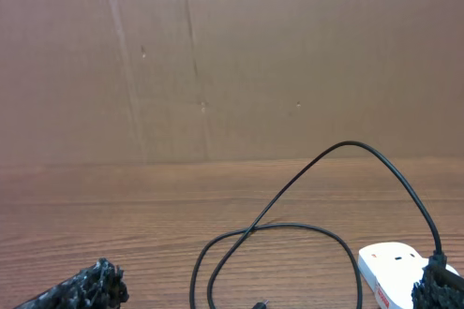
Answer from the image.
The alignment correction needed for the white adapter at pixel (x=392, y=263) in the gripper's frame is 123mm right and 152mm down.
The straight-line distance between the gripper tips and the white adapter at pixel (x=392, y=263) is 263mm.
